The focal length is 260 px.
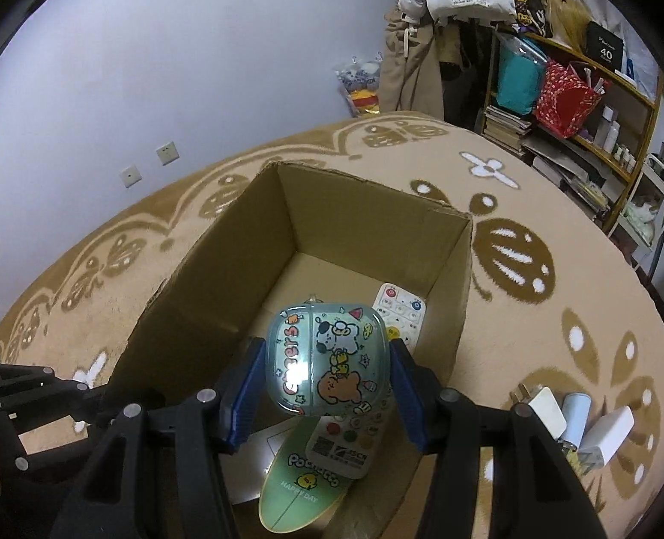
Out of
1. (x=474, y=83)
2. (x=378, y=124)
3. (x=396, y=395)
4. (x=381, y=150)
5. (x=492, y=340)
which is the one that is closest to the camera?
(x=396, y=395)

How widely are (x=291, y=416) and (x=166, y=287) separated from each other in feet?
0.407

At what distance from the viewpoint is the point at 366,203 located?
0.560ft

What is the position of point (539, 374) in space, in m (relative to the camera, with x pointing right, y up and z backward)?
(0.187, -0.093, -0.168)

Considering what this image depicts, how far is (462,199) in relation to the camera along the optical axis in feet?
0.959

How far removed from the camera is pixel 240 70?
2.646ft

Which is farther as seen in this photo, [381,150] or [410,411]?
[381,150]

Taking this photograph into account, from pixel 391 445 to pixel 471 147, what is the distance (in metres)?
0.470

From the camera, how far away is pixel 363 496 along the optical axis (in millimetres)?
103

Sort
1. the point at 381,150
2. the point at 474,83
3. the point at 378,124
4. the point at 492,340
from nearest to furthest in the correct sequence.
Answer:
the point at 492,340, the point at 381,150, the point at 378,124, the point at 474,83

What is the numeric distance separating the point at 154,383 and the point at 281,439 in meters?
0.093

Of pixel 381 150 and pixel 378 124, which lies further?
pixel 378 124

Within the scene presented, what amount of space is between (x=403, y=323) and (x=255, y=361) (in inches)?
4.86

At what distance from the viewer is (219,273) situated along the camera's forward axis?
0.160 metres

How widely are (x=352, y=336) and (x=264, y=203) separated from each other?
0.118 meters

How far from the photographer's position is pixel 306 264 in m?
0.250

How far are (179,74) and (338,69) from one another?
68.2 cm

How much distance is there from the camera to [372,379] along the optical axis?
0.104 meters

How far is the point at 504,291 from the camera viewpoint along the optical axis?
218 mm

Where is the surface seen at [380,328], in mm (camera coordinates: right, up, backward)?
(21, -26, -113)

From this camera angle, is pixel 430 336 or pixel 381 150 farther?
pixel 381 150

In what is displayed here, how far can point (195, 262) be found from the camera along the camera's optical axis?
0.136 meters

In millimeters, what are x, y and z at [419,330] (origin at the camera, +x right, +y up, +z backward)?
(65, -44, -184)
